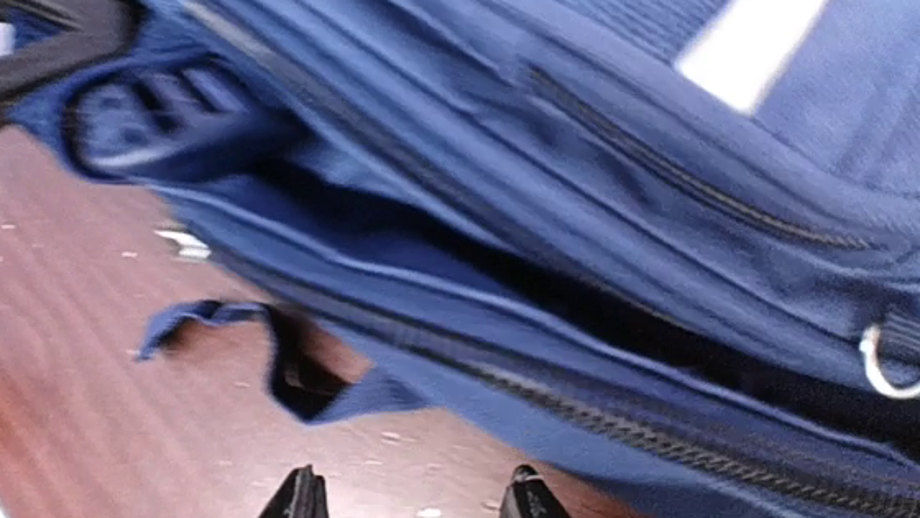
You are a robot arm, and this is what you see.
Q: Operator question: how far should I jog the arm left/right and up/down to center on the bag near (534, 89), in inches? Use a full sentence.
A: In its own frame, the gripper should go toward the bag near (534, 89) by 0.6 inches right and 2.8 inches up.
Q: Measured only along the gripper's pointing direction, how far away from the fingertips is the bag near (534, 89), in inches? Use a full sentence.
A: The bag near (534, 89) lies ahead of the gripper tips, along the gripper axis, by 0.4 inches.
